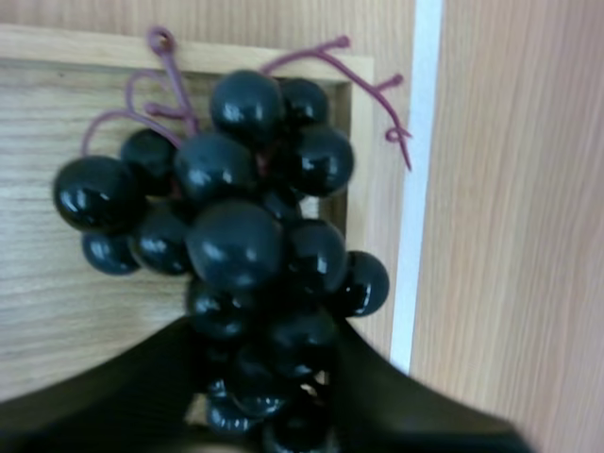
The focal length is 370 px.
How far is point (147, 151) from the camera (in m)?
0.11
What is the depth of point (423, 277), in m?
0.18
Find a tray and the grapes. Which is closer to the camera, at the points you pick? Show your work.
Tray: pixel (57, 94), depth ~ 11.2 cm
Grapes: pixel (237, 237), depth ~ 7.6 cm
Depths: 7.6 < 11.2
Closer to the camera: grapes
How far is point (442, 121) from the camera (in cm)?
16.1
